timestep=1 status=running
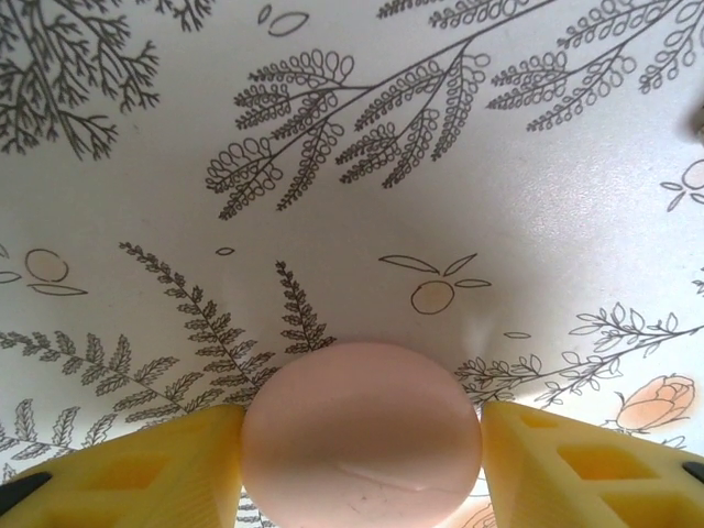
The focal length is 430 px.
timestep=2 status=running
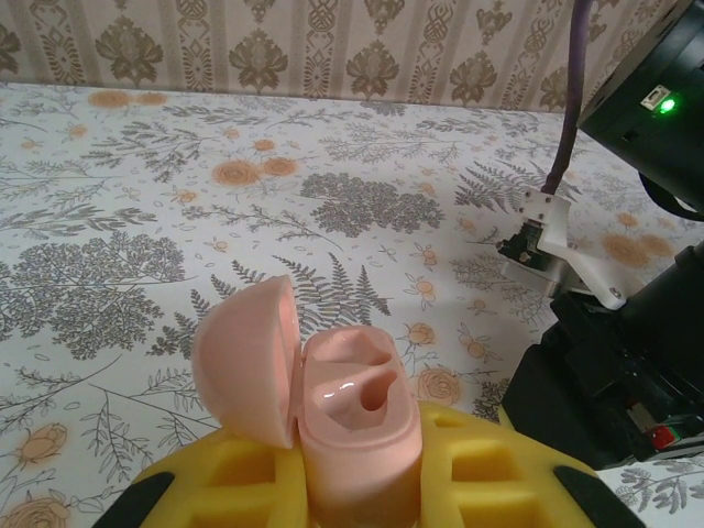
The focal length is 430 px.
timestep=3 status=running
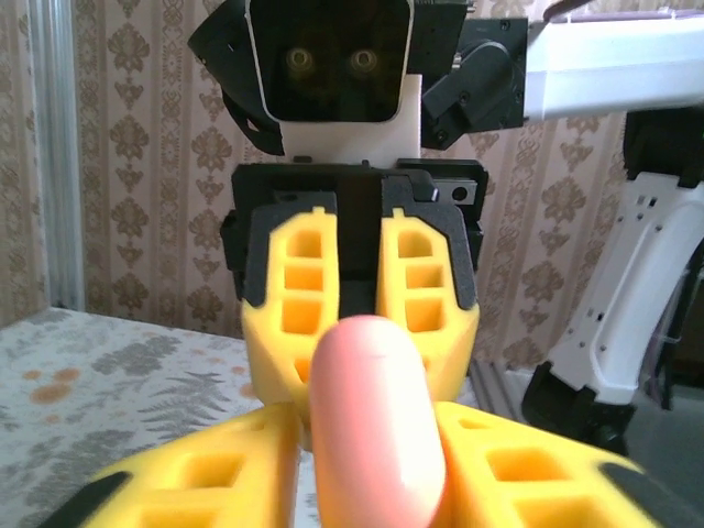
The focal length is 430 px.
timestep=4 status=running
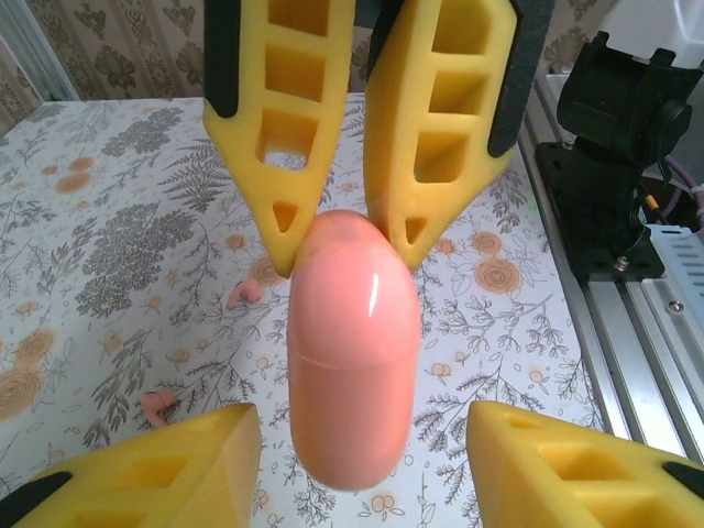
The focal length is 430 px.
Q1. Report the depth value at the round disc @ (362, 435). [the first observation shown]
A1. 2.7 inches from the camera.

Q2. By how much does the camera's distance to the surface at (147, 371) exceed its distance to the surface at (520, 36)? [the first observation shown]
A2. 1.1 inches farther.

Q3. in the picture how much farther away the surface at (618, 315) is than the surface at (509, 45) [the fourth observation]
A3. Roughly 10.1 inches.

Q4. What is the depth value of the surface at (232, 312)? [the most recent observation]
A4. Approximately 14.3 inches.

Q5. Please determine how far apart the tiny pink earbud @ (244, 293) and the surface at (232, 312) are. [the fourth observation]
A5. Straight line: 0.8 inches.

